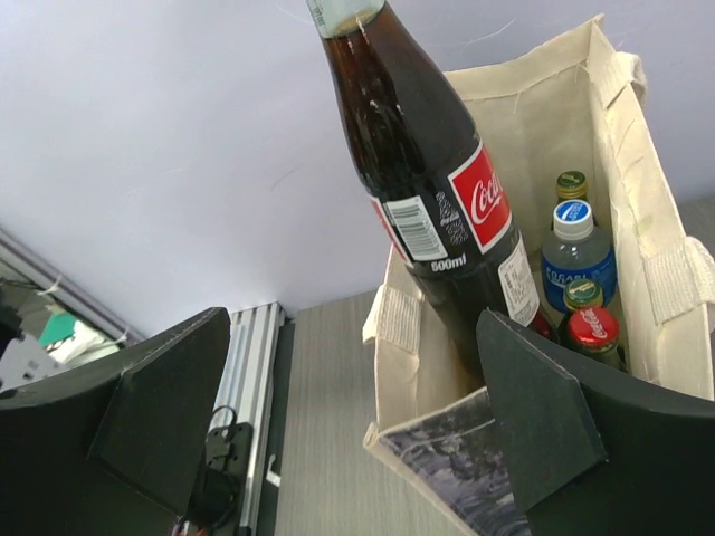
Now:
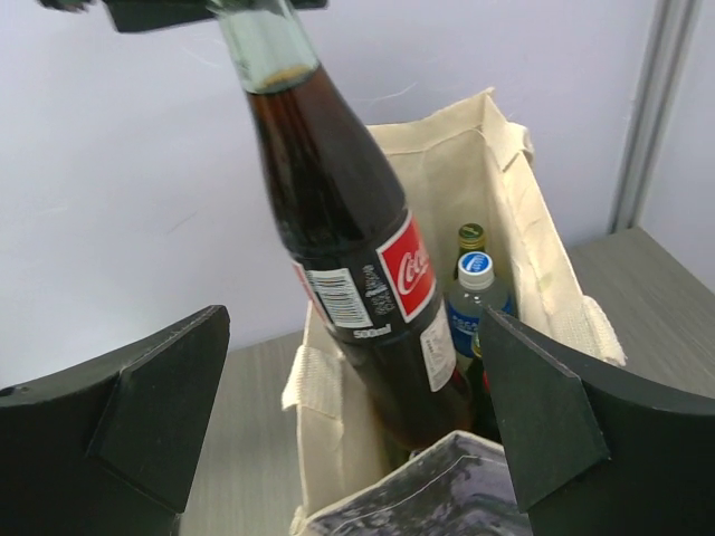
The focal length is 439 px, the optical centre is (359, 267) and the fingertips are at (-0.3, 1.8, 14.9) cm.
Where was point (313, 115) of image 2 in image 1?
[378, 52]
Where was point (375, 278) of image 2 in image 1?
[448, 205]
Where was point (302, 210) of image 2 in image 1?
[374, 144]
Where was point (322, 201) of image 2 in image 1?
[391, 133]
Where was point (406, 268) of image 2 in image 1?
[478, 197]
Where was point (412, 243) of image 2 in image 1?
[484, 173]
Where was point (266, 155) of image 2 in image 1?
[342, 97]
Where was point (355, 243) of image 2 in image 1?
[426, 172]
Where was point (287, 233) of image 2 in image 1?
[364, 168]
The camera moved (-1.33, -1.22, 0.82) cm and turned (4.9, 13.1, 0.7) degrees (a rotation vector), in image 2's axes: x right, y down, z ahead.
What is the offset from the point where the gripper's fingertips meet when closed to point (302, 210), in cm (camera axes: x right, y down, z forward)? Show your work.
In image 1: (374, 144)
Lens distortion: small
Without the rotation = (374, 144) rotated by (-4.9, -13.1, -0.7) degrees = (272, 182)
Shift in x = 272 - 302 = -30 px
Pixels from centre = 272 - 359 = -87 px
Depth = (focal length * move right - pixels from centre * move ahead) / shift = (439 * (-1.33) - (-87) * 0.82) / (-30) = (-583.87 - (-71.34)) / (-30) = -512.53 / (-30) = 17.1 cm
Right of the camera = (x - centre x) * depth / focal length = (302 - 359) * 17.1 / 439 = -2.2 cm
Down from the camera = (y - centre y) * depth / focal length = (210 - 267) * 17.1 / 439 = -2.2 cm
Offset = (right, down, depth) - fingertips = (-2.2, -2.2, 17.1) - (-0.3, 1.8, 14.9) = (-1.9, -4.0, 2.2) cm
Between the fingers? no
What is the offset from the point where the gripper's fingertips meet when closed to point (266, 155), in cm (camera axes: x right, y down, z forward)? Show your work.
In image 1: (342, 97)
Lens distortion: small
Without the rotation = (342, 97) rotated by (-4.9, -13.1, -0.7) degrees = (239, 135)
Shift in x = 239 - 266 = -27 px
Pixels from centre = 239 - 359 = -120 px
Depth = (focal length * move right - pixels from centre * move ahead) / shift = (439 * (-1.33) - (-120) * 0.82) / (-27) = (-583.87 - (-98.4)) / (-27) = -485.47 / (-27) = 18.0 cm
Right of the camera = (x - centre x) * depth / focal length = (266 - 359) * 18.0 / 439 = -3.8 cm
Down from the camera = (y - centre y) * depth / focal length = (155 - 267) * 18.0 / 439 = -4.6 cm
Offset = (right, down, depth) - fingertips = (-3.8, -4.6, 18.0) - (-0.3, 1.8, 14.9) = (-3.5, -6.4, 3.1) cm
Between the fingers? no
